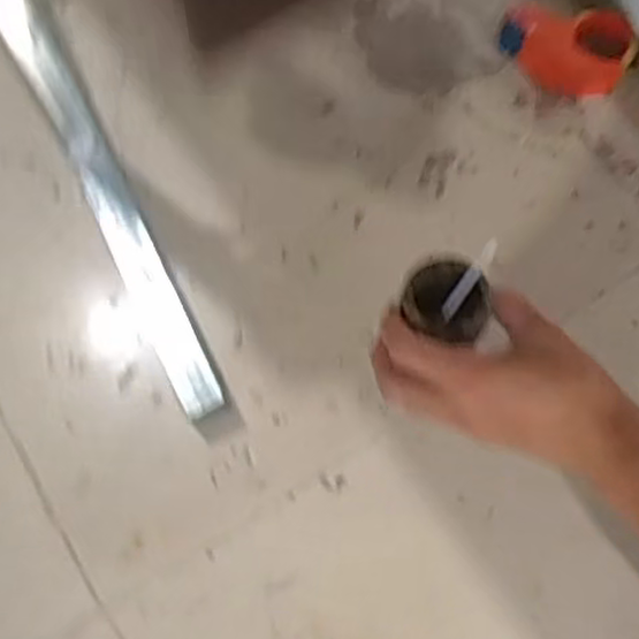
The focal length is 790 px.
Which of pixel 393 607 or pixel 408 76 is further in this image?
pixel 408 76

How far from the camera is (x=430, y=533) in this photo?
898 mm

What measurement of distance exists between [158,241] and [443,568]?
1.698 ft

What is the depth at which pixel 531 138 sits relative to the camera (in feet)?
3.47

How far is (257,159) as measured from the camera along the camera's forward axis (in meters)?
1.03

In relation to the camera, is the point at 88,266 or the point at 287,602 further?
the point at 88,266

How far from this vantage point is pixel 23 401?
3.129 feet

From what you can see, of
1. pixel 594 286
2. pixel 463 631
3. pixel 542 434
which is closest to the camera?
pixel 542 434

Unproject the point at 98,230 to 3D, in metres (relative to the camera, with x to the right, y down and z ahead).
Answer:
(-0.292, -0.117, 1.060)

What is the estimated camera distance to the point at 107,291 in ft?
3.39

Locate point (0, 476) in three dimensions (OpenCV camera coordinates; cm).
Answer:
(-36.8, 18.1, 92.3)

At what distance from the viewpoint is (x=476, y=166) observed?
105.6 centimetres

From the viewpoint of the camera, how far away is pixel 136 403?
961 mm

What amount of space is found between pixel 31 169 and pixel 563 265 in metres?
0.72

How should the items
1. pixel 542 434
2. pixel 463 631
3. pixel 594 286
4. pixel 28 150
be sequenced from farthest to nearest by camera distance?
pixel 28 150 > pixel 594 286 > pixel 463 631 > pixel 542 434

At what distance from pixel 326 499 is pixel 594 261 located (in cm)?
45.2

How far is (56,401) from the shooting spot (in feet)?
3.16

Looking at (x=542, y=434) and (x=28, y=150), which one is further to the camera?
(x=28, y=150)

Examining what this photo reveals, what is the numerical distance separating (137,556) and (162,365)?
0.23m

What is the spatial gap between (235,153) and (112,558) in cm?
52.1

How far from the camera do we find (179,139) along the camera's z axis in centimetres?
103.0

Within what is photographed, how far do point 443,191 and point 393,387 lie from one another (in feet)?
2.04

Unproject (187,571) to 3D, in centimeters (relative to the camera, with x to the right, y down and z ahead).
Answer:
(-15.0, 28.5, 89.8)
